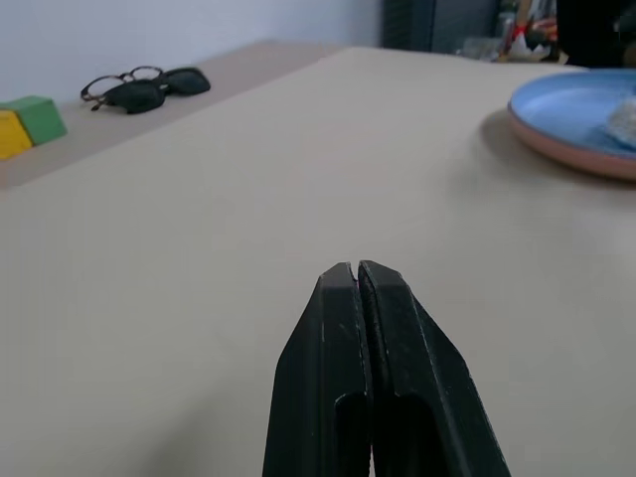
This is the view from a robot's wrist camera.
the pink plate seen at x=568, y=151 depth from viewpoint: 30.1 cm
point x=166, y=90 depth from viewpoint: 54.8 cm
point x=181, y=102 depth from viewpoint: 52.5 cm
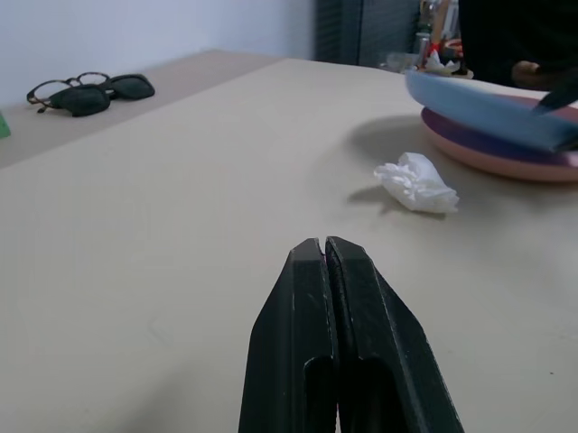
the pink plate seen at x=491, y=156 depth from viewpoint: 30.4 cm
point x=69, y=86 depth from viewpoint: 57.0 cm
point x=33, y=87 depth from viewpoint: 53.4 cm
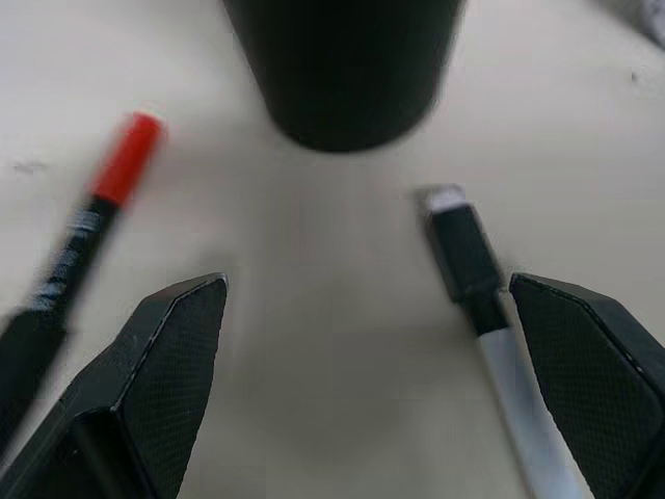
point x=592, y=319 depth from viewpoint: 7.0 cm
point x=548, y=306 depth from viewpoint: 8.3 cm
the black cap seen at x=472, y=270 depth from viewpoint: 10.9 cm
